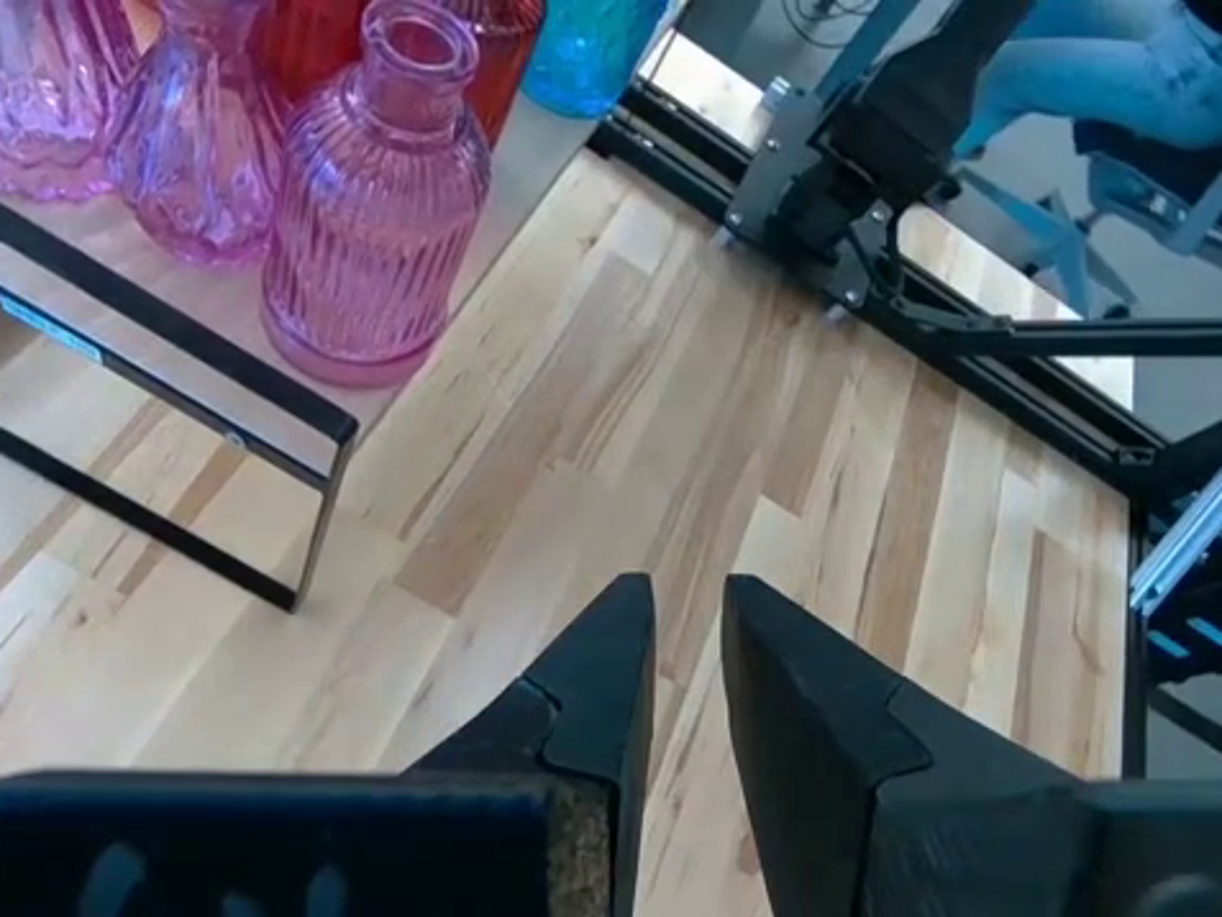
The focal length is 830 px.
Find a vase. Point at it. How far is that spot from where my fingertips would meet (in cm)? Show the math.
Where the fingertips would meet: at (699, 612), depth ≈ 11.0 cm
Vase: at (388, 178), depth ≈ 23.0 cm
Ahead = object depth − fingertip depth = 23.0 − 11.0 = 12.0 cm
Right of the fingertips ≈ -7.5 cm
Down from the fingertips ≈ -10.0 cm
Straight-line distance = √(ahead² + right² + down²) = √(12.0² + (-7.5)² + (-10.0)²) = 17.3 cm
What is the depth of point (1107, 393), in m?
0.750
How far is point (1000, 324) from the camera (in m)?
0.643
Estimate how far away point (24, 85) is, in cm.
25.7
